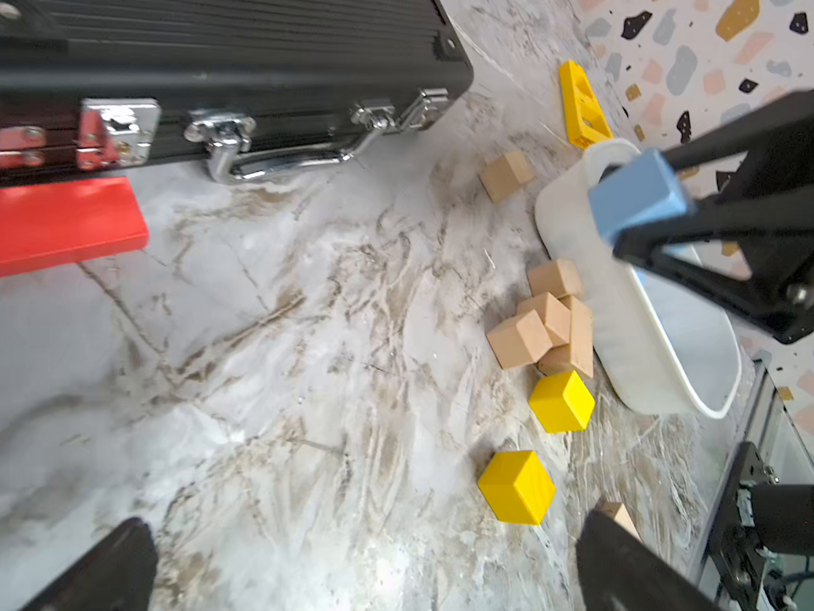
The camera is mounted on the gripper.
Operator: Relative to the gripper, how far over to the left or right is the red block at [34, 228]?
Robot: 132 millimetres left, more or less.
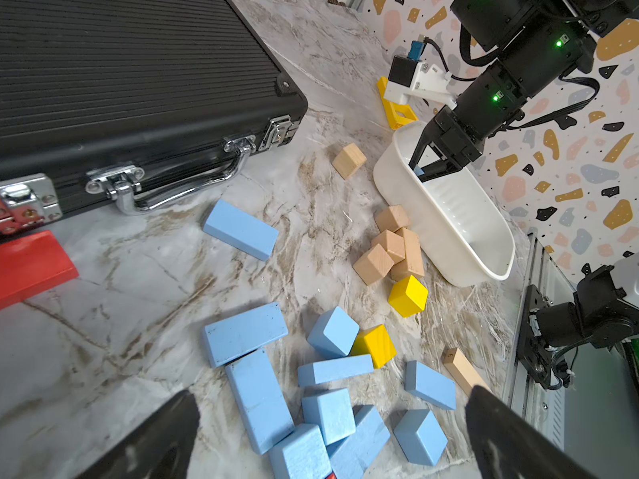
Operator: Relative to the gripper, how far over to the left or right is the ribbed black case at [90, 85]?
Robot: 154 millimetres left, more or less.
